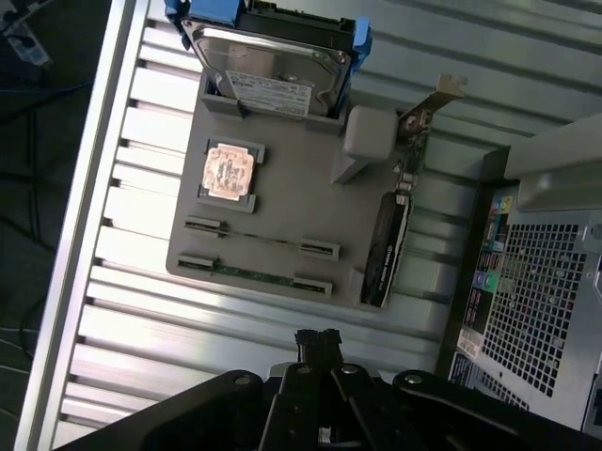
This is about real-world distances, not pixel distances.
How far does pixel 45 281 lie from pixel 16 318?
0.523 ft

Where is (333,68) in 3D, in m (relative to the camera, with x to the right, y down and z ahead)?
(0.021, -0.099, 0.226)

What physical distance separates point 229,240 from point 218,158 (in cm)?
7.7

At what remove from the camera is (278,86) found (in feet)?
0.885

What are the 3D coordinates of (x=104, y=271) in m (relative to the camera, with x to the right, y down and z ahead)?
(-0.191, 0.040, 0.361)

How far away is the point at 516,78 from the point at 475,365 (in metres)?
0.284

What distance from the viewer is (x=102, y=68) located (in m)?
0.355

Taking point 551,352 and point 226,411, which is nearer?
point 226,411

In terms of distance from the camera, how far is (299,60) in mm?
222

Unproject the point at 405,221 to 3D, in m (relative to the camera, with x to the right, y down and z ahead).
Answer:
(0.081, -0.007, 0.283)

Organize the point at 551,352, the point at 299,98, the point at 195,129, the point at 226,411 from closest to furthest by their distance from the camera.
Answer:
the point at 226,411 < the point at 551,352 < the point at 299,98 < the point at 195,129

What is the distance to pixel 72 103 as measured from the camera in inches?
46.39

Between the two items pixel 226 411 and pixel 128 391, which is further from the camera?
pixel 128 391

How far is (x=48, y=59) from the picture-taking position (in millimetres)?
1173

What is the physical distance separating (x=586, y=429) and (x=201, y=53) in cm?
31.7

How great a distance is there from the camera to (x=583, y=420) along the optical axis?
203 mm

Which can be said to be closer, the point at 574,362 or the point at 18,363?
the point at 574,362

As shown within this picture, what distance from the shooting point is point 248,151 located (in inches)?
13.46

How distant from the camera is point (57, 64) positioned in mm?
1193

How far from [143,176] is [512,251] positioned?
13.37 inches

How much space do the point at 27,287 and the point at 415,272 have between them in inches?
51.78

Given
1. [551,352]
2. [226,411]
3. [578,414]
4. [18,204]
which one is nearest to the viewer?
[226,411]

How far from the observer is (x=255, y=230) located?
0.354 metres
